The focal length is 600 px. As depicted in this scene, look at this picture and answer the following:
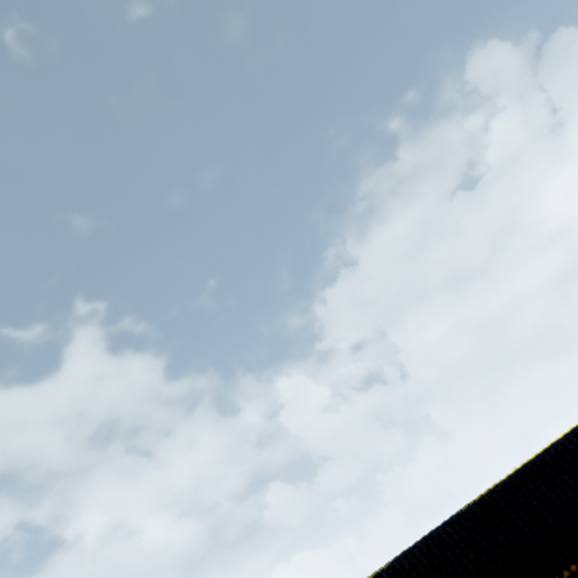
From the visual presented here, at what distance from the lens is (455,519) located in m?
23.4

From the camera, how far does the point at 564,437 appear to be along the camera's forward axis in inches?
939

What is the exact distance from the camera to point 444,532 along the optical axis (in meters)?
23.3

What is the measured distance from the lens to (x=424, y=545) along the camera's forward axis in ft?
76.2
